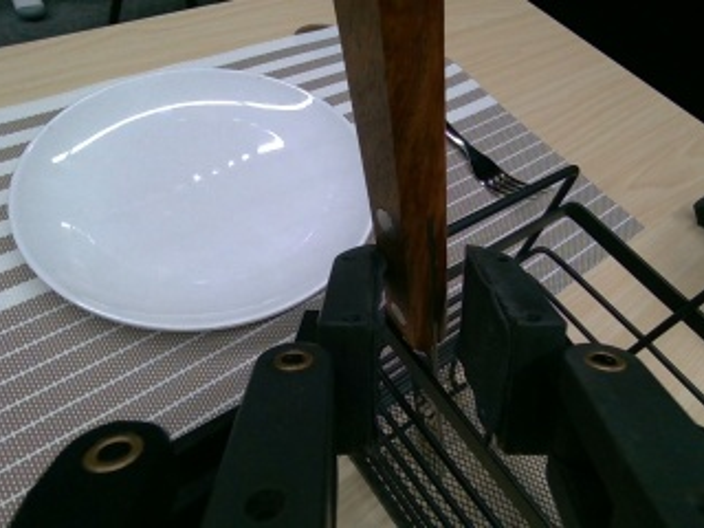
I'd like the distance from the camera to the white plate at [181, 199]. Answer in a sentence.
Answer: Seen from the camera, the white plate at [181, 199] lies at a depth of 29.0 centimeters.
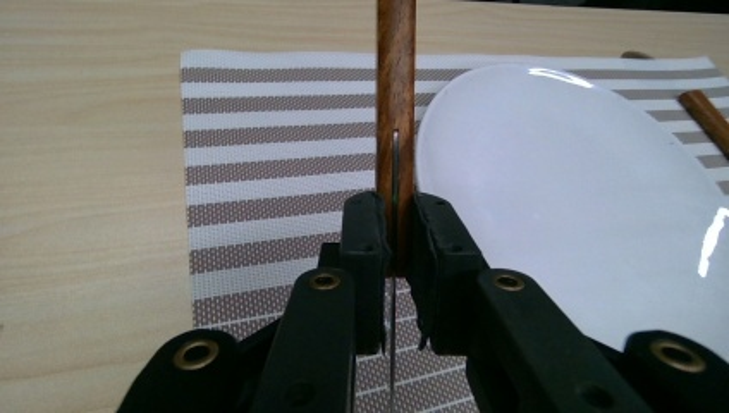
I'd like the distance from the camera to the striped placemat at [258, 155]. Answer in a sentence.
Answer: Seen from the camera, the striped placemat at [258, 155] lies at a depth of 19.8 centimeters.
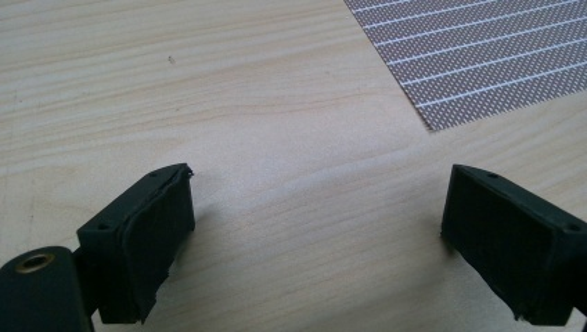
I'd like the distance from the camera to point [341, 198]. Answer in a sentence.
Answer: Seen from the camera, point [341, 198] lies at a depth of 10.5 centimeters.
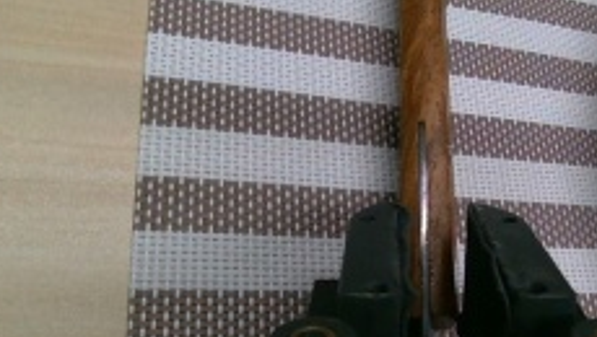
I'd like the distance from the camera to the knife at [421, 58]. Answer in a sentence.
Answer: Seen from the camera, the knife at [421, 58] lies at a depth of 11.3 centimeters.
